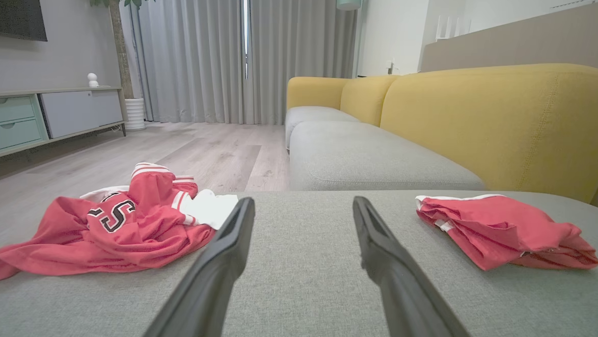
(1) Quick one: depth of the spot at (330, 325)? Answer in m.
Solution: 0.206 meters
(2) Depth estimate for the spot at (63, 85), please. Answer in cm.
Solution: 224.6 centimeters
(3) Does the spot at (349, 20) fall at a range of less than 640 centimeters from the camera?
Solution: Yes
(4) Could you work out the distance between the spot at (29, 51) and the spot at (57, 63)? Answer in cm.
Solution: 25.8 centimeters
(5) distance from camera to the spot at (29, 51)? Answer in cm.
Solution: 191.1 centimeters
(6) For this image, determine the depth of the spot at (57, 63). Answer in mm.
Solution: 2169 millimeters
